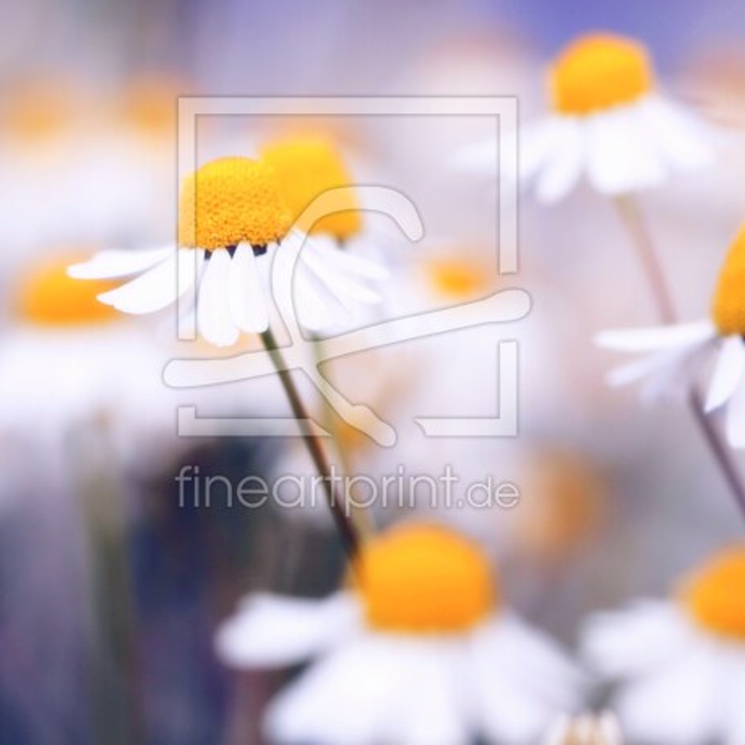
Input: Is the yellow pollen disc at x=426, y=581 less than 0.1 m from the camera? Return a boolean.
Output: False
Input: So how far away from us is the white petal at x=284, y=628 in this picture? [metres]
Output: About 0.142 m.
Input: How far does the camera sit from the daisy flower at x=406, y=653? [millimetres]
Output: About 138 mm.
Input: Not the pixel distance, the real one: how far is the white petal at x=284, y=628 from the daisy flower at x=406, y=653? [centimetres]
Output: About 0.9 cm.
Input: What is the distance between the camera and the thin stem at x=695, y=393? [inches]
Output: About 4.8 in.
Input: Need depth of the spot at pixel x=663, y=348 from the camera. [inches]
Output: About 4.8 in.
